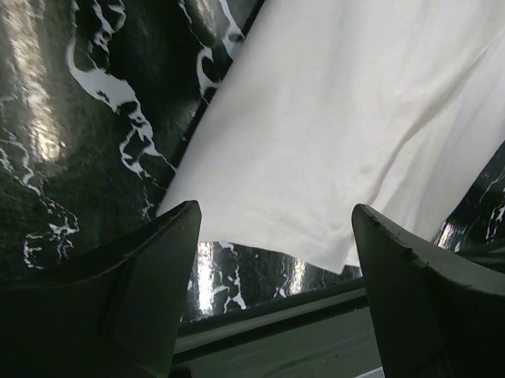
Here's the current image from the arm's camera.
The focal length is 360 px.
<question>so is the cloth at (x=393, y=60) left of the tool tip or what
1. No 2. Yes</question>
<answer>1</answer>
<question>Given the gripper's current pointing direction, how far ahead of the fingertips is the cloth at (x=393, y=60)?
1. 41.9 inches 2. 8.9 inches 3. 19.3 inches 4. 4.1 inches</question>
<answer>4</answer>
